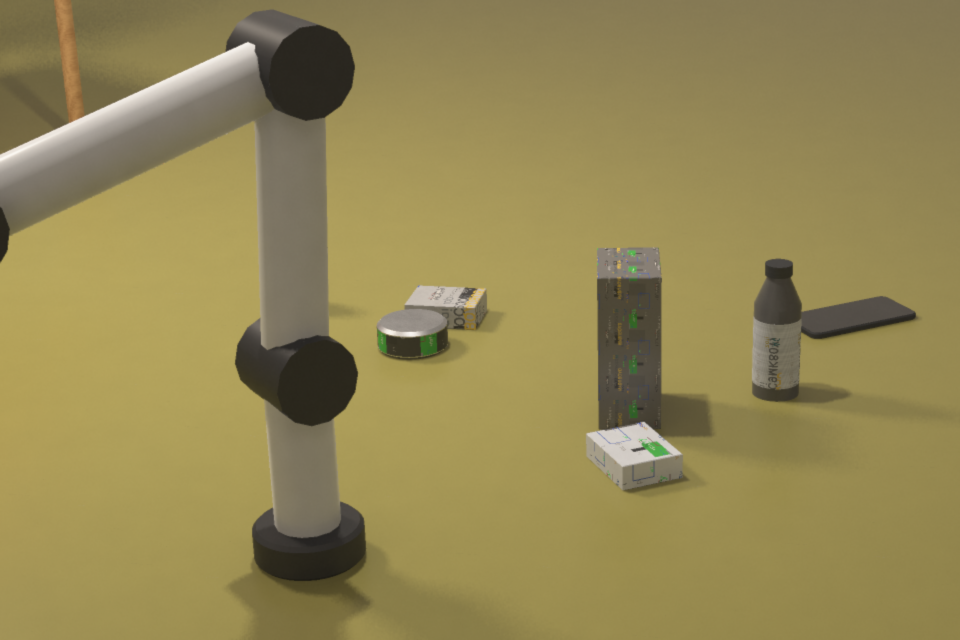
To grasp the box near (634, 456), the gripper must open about 0.08 meters.
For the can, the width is 0.08 meters.
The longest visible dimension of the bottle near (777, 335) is 0.16 meters.
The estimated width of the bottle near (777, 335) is 0.05 meters.
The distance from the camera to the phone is 2.13 meters.
